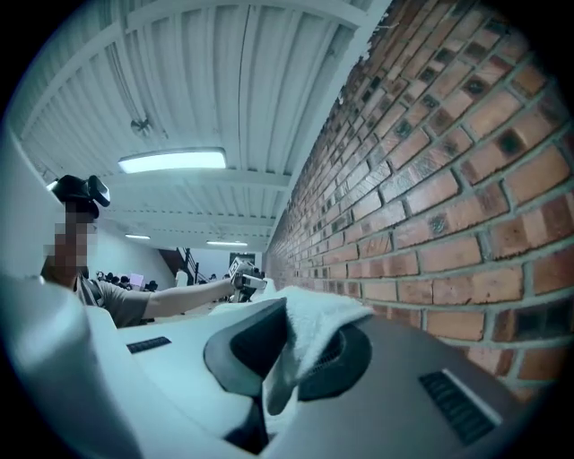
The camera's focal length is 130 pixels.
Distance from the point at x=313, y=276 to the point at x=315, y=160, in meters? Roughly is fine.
Approximately 0.68 m.

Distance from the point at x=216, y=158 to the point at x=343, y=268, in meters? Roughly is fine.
Approximately 1.13 m.

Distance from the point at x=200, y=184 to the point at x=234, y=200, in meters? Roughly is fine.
Approximately 0.83 m.

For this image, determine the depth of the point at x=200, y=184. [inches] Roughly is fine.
Approximately 58 in.

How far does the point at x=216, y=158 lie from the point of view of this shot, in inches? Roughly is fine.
Approximately 36 in.

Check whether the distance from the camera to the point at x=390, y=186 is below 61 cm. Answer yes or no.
Yes.

